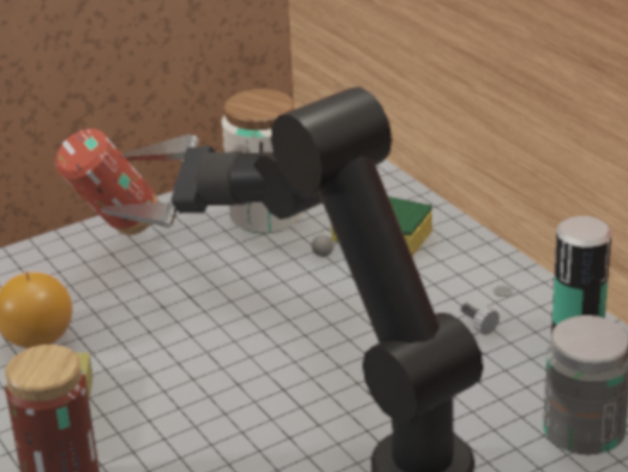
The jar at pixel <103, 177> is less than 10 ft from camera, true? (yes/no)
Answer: yes
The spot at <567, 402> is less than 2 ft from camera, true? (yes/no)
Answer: no
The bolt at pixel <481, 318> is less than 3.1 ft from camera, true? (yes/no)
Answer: no
